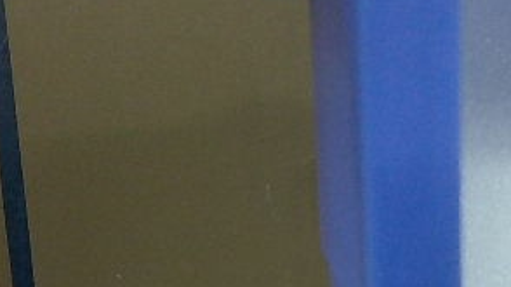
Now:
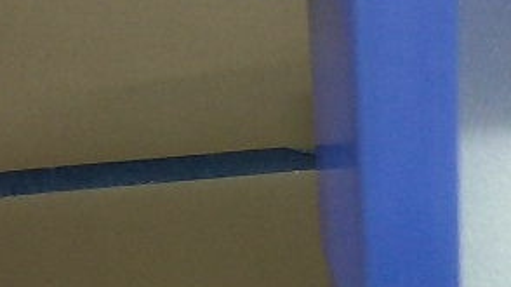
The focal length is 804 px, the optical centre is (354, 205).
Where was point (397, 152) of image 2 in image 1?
moved
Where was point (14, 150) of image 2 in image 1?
out of view
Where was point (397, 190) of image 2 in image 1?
moved
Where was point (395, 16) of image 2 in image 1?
moved
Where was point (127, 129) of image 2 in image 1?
out of view
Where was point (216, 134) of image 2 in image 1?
out of view
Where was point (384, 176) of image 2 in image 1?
moved
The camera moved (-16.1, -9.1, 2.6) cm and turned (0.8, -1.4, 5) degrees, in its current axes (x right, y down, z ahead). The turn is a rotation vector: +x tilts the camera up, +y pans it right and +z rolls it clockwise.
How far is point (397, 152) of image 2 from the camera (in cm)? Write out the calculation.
In image 1: it moved, so can't triangulate
Depth ≈ 9.4 cm
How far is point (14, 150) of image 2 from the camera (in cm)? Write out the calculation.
In image 1: out of view, so can't triangulate
Depth ≈ 31.0 cm
